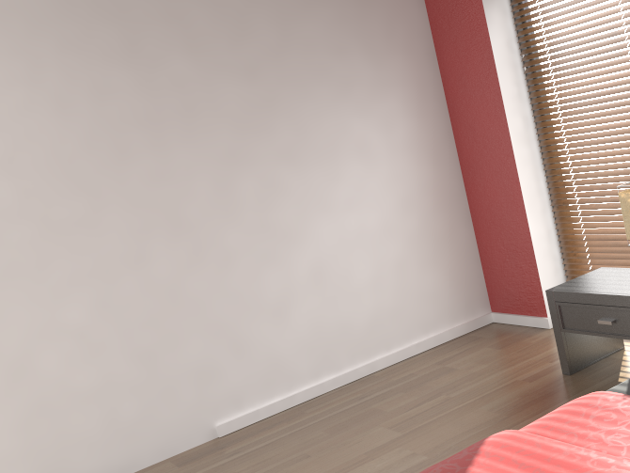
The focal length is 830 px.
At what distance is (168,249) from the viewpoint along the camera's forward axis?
4.21 meters

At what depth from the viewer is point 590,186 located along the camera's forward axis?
175 inches

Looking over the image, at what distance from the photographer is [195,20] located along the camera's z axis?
14.0 feet

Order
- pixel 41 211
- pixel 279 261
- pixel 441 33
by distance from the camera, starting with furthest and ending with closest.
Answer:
pixel 441 33 → pixel 279 261 → pixel 41 211

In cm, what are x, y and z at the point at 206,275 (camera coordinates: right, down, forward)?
(-55, 20, 430)

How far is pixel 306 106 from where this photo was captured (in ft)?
15.0

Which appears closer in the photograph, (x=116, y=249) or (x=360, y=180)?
(x=116, y=249)

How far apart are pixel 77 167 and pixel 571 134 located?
2555 millimetres

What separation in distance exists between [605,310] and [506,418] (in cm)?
65

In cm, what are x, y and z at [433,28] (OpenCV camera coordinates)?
(71, -125, 496)

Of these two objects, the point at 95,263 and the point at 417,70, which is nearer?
the point at 95,263

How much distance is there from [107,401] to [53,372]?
291mm

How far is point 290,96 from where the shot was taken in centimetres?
453

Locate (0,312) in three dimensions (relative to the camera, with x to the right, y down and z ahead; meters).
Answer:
(-1.40, 0.34, 3.84)

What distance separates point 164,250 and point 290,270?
70 cm

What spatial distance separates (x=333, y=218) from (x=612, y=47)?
1.73 m

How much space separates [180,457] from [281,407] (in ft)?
1.96

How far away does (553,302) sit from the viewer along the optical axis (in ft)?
12.7

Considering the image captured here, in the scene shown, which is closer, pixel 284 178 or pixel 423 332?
pixel 284 178

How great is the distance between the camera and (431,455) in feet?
11.2

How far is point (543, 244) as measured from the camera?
4734 mm

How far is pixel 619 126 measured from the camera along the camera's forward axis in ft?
13.6

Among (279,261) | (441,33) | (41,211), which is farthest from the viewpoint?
(441,33)
